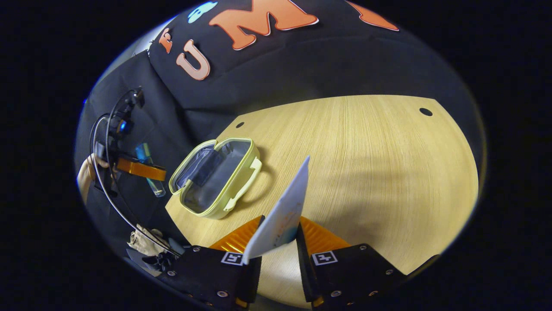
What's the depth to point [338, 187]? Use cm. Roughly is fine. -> 27 cm
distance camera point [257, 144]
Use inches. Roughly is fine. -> 20 in
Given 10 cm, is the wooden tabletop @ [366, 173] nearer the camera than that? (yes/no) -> No
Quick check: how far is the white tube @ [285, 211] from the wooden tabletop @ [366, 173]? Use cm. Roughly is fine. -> 24 cm
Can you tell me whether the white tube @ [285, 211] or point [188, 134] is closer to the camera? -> The white tube @ [285, 211]
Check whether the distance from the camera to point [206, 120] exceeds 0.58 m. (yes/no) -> Yes
